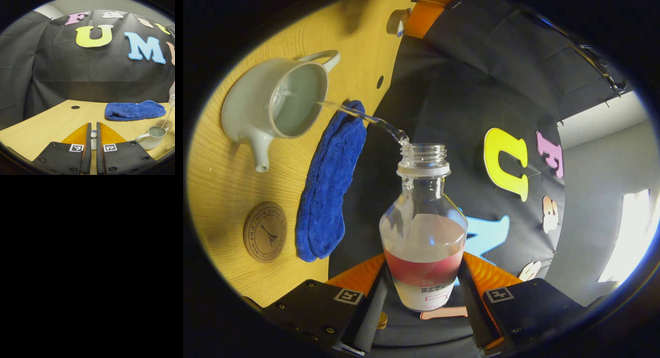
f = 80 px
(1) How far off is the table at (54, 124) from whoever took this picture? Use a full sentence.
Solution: The estimated depth of the table at (54, 124) from the camera is 28.2 cm.
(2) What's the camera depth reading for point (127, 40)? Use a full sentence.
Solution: Point (127, 40) has a depth from the camera of 48.1 cm.
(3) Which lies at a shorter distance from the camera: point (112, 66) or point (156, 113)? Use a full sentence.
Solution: Comparing point (112, 66) and point (156, 113), the smaller distance from the camera belongs to point (156, 113).
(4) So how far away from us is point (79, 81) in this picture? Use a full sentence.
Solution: The camera depth at point (79, 81) is 61.8 cm.
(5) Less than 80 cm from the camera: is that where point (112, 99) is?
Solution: Yep.
